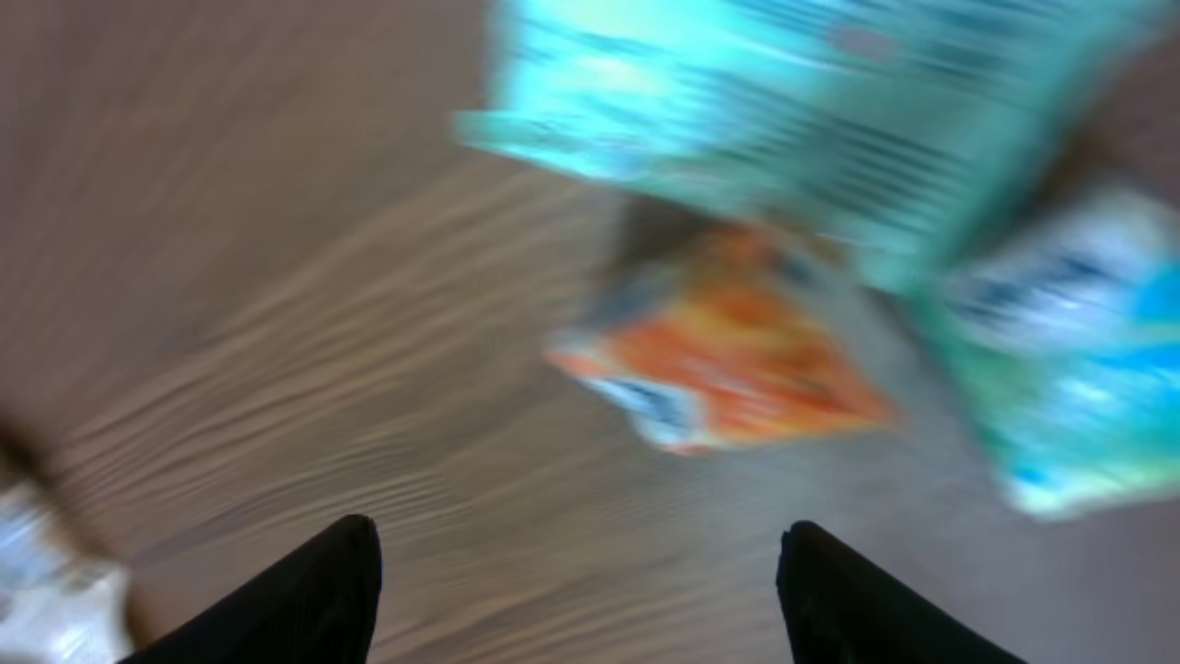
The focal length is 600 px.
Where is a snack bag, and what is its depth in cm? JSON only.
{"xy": [727, 343], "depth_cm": 17.9}
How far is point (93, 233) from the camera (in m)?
0.240
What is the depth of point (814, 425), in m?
0.186
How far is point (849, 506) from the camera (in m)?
0.200
